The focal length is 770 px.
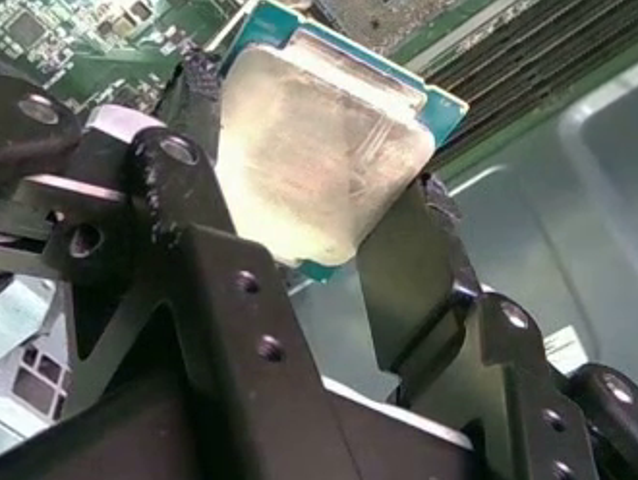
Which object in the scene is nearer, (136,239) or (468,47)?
(136,239)

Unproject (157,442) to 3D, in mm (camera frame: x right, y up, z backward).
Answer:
(-15, -19, -71)

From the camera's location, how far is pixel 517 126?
321 mm

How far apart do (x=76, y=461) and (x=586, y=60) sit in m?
0.284

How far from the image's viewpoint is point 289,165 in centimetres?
14.4

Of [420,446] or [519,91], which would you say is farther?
[519,91]

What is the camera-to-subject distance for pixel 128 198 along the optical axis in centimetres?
10.8

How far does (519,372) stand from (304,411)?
42mm

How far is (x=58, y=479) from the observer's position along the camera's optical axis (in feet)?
0.205

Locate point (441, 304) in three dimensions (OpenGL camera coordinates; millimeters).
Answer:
(20, -11, -129)

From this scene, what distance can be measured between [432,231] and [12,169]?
7.5 centimetres

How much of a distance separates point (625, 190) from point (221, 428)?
237 millimetres

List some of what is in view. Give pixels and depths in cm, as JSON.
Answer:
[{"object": "cpu", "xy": [316, 151], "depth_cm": 14.3}]

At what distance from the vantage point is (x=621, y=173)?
0.927 feet

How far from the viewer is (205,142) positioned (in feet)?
0.402

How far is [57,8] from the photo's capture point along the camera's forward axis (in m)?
0.280

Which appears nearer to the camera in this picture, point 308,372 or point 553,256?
point 308,372

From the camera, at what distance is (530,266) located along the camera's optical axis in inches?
10.99
